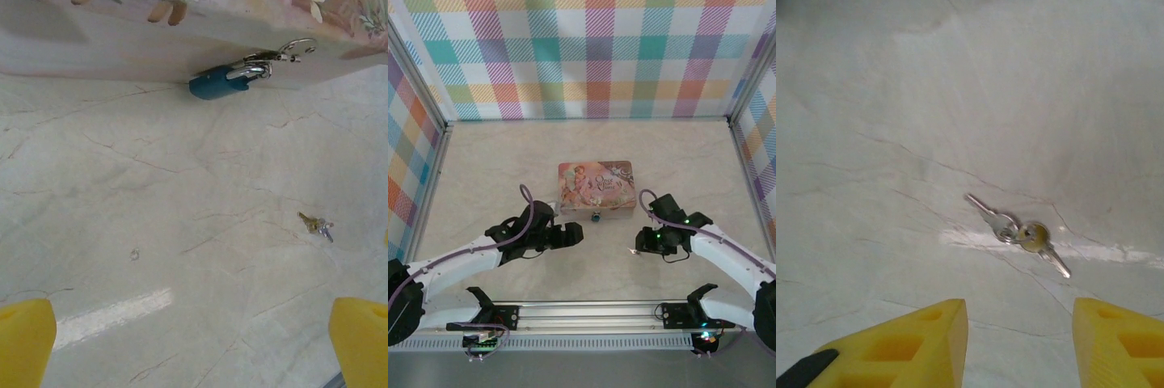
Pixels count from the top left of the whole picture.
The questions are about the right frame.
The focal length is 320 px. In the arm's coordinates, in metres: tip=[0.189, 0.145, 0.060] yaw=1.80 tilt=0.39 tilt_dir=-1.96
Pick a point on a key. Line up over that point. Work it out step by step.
Key: at (1022, 234)
Spot straight below the gripper: (1055, 248)
Offset right in the image ≈ -0.015 m
Offset up in the image ≈ 0.005 m
Image right, in the arm's axes = (cos(yaw), sin(yaw)) = (cos(1.80), sin(1.80)) = (-0.227, 0.974)
Image up, in the arm's axes = (-sin(yaw), cos(yaw)) = (-0.974, -0.227)
Move = offset right × image right + offset up × image up = -0.015 × (-0.227, 0.974) + 0.005 × (-0.974, -0.227) = (-0.001, -0.016) m
New position = tip + move = (0.189, 0.145) + (-0.001, -0.016) = (0.188, 0.129) m
Distance to move = √((-0.001)² + (-0.016)²) = 0.016 m
Already lined up (within 0.02 m)? 0.016 < 0.02, so yes
